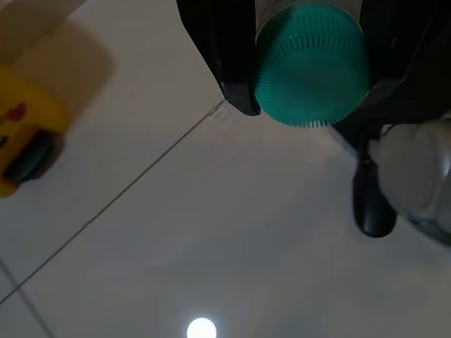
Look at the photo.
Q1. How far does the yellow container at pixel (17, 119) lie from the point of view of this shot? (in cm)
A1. 52.0 cm

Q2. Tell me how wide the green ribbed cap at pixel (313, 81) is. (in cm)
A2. 2.4 cm

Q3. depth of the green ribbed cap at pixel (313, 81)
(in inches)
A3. 3.2 in

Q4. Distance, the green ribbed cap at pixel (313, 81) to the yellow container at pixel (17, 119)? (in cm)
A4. 57.4 cm

